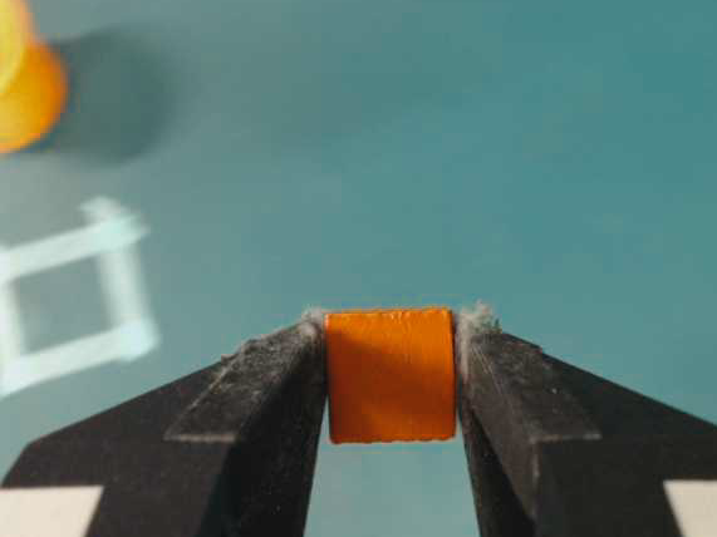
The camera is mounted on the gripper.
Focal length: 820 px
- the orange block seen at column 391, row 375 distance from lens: 13.9 centimeters
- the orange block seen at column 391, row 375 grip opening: 2.2 centimeters
